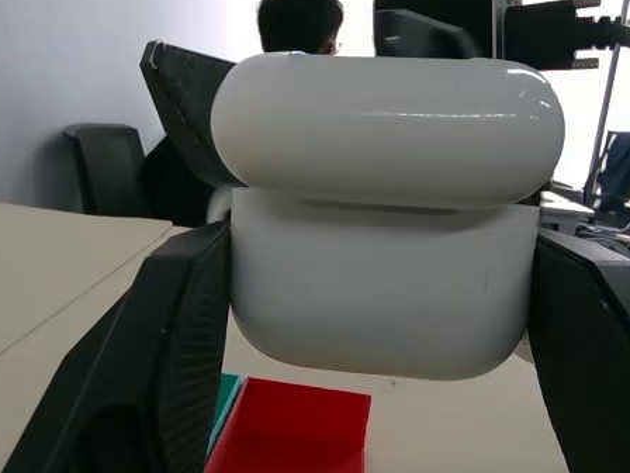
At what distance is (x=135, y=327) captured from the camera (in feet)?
0.219

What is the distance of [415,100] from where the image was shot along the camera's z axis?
2.96 inches

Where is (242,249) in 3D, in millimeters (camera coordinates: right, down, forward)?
(-12, 2, 92)

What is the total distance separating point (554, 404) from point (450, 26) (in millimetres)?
132

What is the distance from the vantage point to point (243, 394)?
0.351 m

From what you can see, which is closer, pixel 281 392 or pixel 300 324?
pixel 300 324

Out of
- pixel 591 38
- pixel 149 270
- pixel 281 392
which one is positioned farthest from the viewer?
pixel 281 392

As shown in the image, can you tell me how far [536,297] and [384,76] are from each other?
43 mm

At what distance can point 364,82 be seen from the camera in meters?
0.077

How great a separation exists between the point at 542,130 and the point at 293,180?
0.036 m

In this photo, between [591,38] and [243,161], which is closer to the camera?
[243,161]

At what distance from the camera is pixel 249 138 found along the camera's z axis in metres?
0.080

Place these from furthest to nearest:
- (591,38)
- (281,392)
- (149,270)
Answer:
(281,392), (591,38), (149,270)

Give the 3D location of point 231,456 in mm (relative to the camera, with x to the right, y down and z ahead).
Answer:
(-49, 129, 334)

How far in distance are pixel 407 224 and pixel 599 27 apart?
5.23 inches

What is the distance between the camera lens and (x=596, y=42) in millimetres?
172

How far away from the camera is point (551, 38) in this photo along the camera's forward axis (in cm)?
17.9

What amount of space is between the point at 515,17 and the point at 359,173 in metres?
0.139

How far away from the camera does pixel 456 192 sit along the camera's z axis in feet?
0.254

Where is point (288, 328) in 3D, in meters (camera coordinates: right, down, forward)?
(-0.004, 0.015, 0.090)

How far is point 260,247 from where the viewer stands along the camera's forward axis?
0.293ft

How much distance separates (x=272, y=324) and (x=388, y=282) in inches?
0.80

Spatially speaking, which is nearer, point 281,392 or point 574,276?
point 574,276
